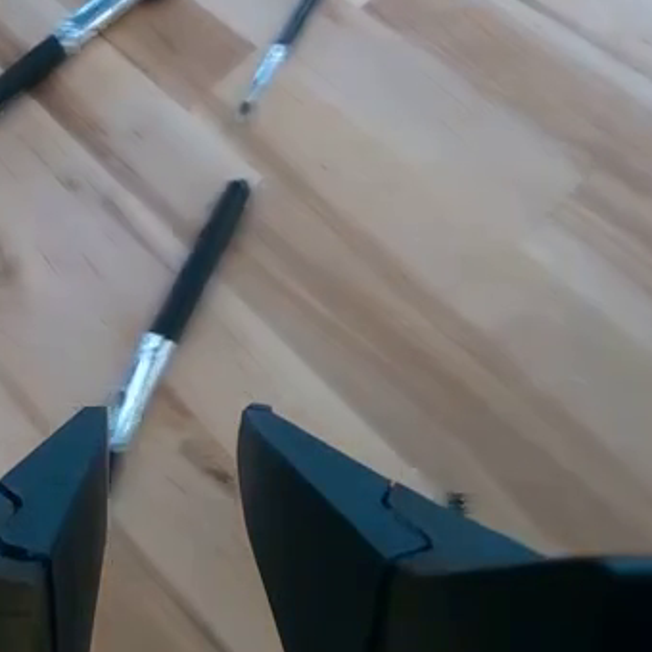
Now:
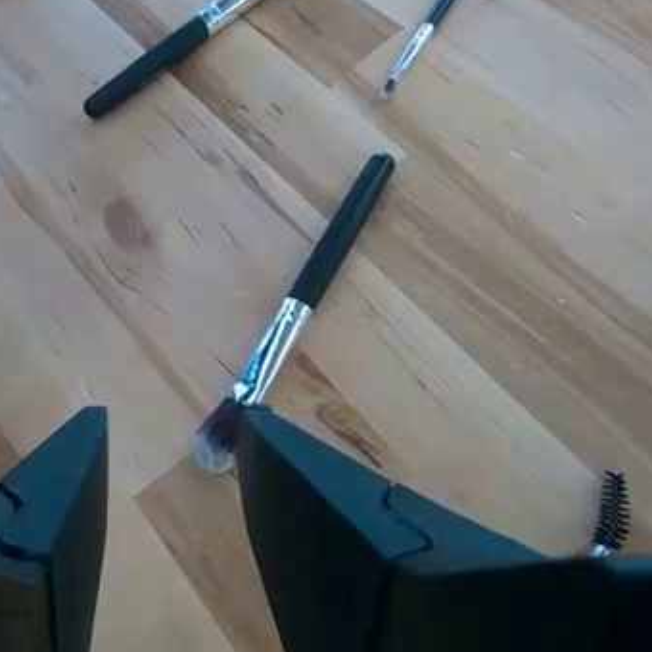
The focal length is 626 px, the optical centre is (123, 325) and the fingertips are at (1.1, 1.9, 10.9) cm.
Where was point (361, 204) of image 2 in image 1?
[220, 231]
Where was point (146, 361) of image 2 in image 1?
[11, 403]
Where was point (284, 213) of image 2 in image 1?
[145, 242]
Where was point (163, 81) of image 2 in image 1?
[22, 103]
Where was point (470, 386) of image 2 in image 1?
[327, 413]
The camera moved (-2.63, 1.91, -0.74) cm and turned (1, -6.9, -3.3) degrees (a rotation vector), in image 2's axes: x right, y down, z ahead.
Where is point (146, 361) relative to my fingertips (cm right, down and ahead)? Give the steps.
Match in image 1: (11, 403)
Lens distortion: small
With the camera's turn undone = (11, 403) rotated by (-1, 6.9, 3.3) degrees = (83, 409)
Parallax in x = 83 - 146 = -63 px
Pixels from centre = 83 - 123 = -40 px
Depth = (focal length × move right - pixels from centre × move ahead) / parallax = (626 × (-2.63) - (-40) × (-0.74)) / (-63) = (-1646.38 - 29.6) / (-63) = -1675.98 / (-63) = 26.6 cm
Right of the camera = (x - centre x) × depth / focal length = (146 - 123) × 26.6 / 626 = 1.0 cm
Down from the camera = (y - centre y) × depth / focal length = (361 - 325) × 26.6 / 626 = 1.5 cm
Offset = (right, down, depth) - fingertips = (1.0, 1.5, 26.6) - (1.1, 1.9, 10.9) = (-0.1, -0.4, 15.7) cm
Is that point where the fingertips would close? no
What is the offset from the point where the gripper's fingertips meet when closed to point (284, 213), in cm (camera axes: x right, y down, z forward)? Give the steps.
Match in image 1: (145, 242)
Lens distortion: small
With the camera's turn undone = (145, 242) rotated by (-1, 6.9, 3.3) degrees = (226, 256)
Parallax in x = 226 - 284 = -58 px
Pixels from centre = 226 - 123 = 103 px
Depth = (focal length × move right - pixels from centre × move ahead) / parallax = (626 × (-2.63) - 103 × (-0.74)) / (-58) = (-1646.38 - (-76.22)) / (-58) = -1570.16 / (-58) = 27.1 cm
Right of the camera = (x - centre x) × depth / focal length = (284 - 123) × 27.1 / 626 = 7.0 cm
Down from the camera = (y - centre y) × depth / focal length = (213 - 325) × 27.1 / 626 = -4.8 cm
Offset = (right, down, depth) - fingertips = (7.0, -4.8, 27.1) - (1.1, 1.9, 10.9) = (5.9, -6.7, 16.2) cm
Is that point where the fingertips would close? no
